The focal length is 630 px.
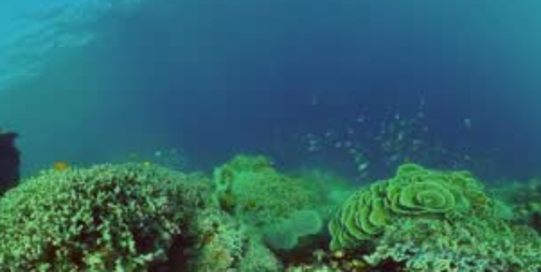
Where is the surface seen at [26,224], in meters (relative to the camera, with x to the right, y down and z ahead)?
(-2.01, 0.74, 5.68)

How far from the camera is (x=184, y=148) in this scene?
130ft

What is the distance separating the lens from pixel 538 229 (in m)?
8.01

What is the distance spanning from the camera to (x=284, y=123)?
37324mm

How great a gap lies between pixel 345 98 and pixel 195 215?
32109mm

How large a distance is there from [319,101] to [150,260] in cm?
3255

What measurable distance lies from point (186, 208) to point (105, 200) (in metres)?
0.74

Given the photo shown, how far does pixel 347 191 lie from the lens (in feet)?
37.5

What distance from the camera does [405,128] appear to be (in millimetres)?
34428

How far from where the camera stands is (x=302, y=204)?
25.7ft

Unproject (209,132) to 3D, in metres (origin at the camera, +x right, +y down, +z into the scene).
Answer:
(-3.56, -0.22, 39.28)

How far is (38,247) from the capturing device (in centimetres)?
547

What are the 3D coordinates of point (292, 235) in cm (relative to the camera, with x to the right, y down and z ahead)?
(24, 104, 668)

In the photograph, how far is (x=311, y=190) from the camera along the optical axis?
29.0 ft

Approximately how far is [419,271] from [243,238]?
1.67 m

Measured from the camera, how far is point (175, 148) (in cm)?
3958

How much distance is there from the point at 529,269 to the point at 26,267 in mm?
4248
